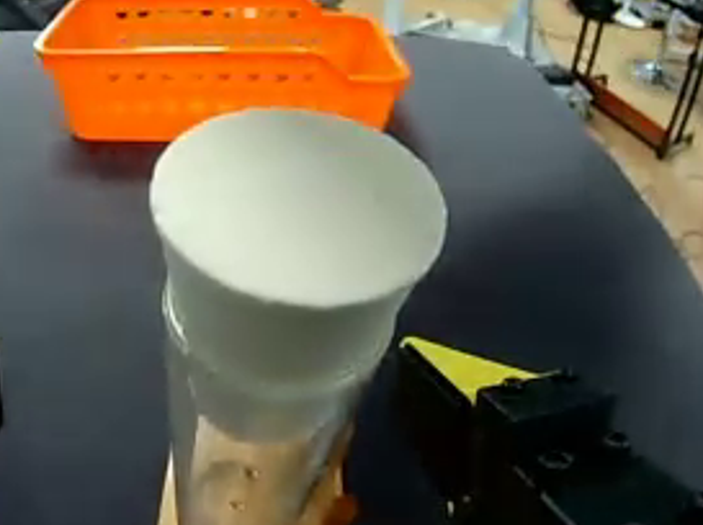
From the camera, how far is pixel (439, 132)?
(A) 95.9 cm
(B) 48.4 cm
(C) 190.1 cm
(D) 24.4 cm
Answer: B
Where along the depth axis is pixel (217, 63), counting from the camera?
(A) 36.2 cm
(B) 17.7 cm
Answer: A
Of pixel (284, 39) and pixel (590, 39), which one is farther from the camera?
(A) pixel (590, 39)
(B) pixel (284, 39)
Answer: A
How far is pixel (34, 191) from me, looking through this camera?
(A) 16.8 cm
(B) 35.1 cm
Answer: B
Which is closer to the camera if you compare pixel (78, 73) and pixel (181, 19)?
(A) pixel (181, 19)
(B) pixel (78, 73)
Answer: B
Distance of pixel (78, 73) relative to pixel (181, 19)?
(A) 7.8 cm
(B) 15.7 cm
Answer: B
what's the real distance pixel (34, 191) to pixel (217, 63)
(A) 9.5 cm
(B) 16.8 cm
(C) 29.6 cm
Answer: B
